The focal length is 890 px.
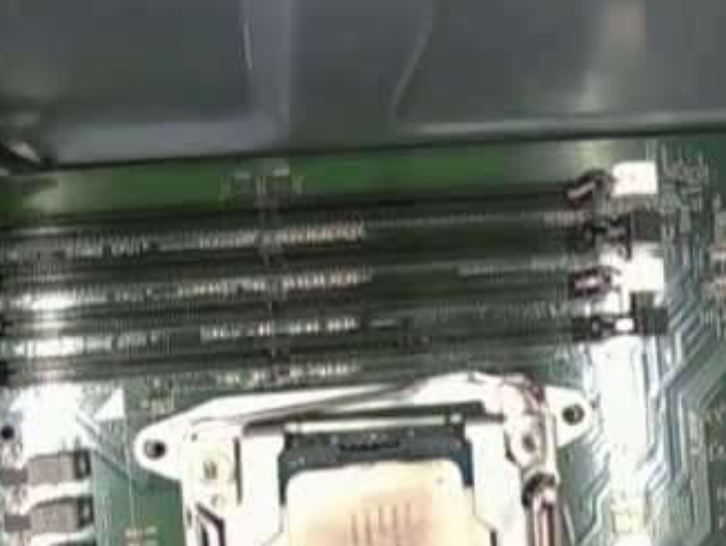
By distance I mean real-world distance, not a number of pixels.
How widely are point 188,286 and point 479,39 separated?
0.09m

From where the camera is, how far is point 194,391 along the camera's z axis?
0.644 ft

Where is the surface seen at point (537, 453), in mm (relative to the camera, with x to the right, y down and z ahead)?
(39, 41, 195)

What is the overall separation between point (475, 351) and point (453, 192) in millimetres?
36

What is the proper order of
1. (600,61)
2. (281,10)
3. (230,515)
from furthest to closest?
(230,515)
(600,61)
(281,10)

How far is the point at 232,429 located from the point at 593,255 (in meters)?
0.09

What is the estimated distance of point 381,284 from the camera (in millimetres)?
201

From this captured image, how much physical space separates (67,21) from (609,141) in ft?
0.41

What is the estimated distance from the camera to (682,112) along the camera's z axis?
0.673ft

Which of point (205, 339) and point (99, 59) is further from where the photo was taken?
point (205, 339)

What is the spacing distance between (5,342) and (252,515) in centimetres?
6.6

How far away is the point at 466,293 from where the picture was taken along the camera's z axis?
7.96 inches

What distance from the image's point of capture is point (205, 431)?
0.19 m

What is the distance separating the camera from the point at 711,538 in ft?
0.66

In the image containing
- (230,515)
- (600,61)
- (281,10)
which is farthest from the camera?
(230,515)

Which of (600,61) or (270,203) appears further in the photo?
(270,203)

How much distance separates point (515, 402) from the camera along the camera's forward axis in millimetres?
199

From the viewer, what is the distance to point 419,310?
20.1cm

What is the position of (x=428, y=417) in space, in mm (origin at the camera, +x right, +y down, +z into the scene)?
(15, 33, 196)

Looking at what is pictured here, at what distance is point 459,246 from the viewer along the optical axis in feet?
0.67

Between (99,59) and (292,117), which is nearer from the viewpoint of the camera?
(99,59)

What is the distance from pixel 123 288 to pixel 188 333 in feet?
0.06

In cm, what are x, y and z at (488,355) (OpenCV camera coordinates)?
(2.9, 1.9, 20.1)
